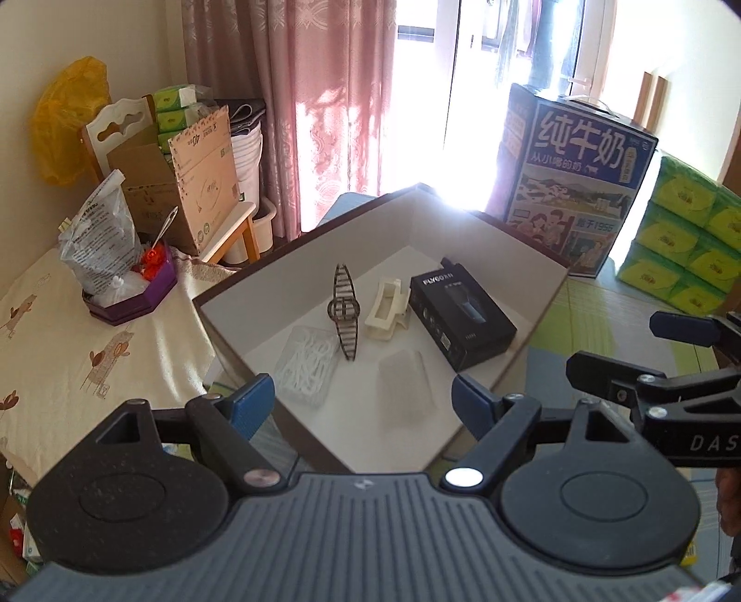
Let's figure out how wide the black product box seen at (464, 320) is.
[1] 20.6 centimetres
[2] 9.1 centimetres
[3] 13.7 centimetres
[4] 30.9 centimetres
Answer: [2]
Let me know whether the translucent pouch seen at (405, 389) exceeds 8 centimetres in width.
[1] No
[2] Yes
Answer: [1]
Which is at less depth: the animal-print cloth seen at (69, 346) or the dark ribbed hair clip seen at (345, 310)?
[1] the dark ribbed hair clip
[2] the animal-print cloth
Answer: [1]
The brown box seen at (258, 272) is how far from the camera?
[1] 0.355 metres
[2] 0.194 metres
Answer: [1]
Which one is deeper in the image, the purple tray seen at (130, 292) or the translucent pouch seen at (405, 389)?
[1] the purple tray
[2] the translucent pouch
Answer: [1]
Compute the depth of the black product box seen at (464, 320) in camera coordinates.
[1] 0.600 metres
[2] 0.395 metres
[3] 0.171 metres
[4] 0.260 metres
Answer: [2]
